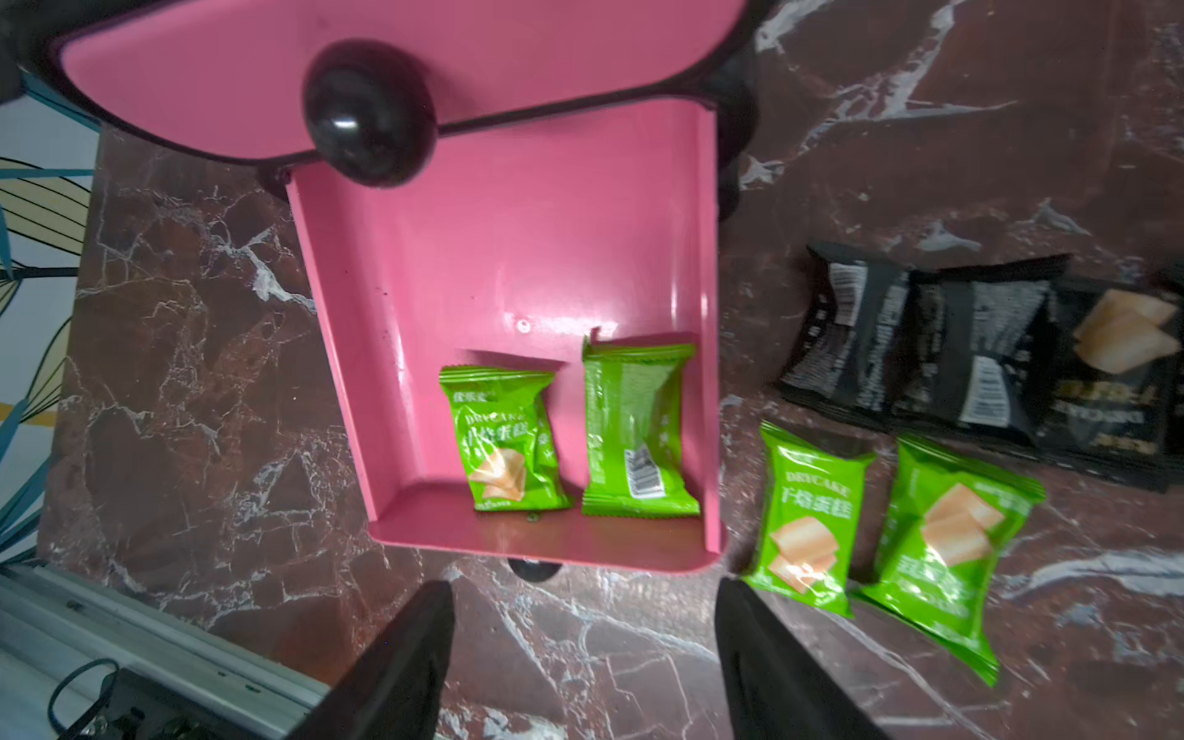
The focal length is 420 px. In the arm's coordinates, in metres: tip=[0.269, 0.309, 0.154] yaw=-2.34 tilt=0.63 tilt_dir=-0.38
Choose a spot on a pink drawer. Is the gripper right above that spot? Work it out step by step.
Pink drawer: at (479, 257)
Going straight down, the gripper lands at: (641, 508)
Gap right in the picture ≈ -0.073 m
Gap up in the picture ≈ 0.108 m
Picture right, in the arm's axes = (cos(yaw), sin(yaw)) = (cos(-2.34), sin(-2.34)) = (-0.696, -0.718)
Picture up, in the arm's axes = (-sin(yaw), cos(yaw)) = (0.718, -0.696)
Move = gap right × picture right + gap up × picture up = -0.073 × (-0.696, -0.718) + 0.108 × (0.718, -0.696) = (0.128, -0.023) m
Goal = tip + move = (0.269, 0.309) + (0.128, -0.023) = (0.397, 0.286) m
Distance to move = √(0.128² + (-0.023)²) = 0.130 m
Lined up (within 0.02 m)? 0.130 ≥ 0.02, so no
